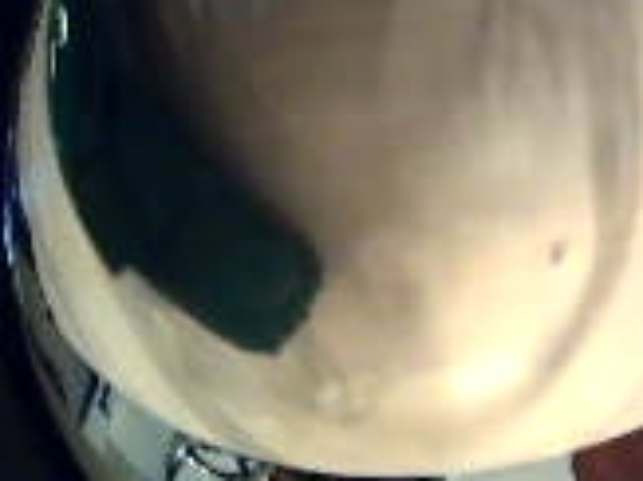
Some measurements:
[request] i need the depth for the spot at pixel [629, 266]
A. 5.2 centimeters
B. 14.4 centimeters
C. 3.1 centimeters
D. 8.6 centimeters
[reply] A.
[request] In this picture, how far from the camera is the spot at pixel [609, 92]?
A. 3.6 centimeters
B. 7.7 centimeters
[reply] A.
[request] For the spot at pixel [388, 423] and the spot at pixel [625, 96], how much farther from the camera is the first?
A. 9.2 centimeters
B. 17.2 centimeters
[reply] A.
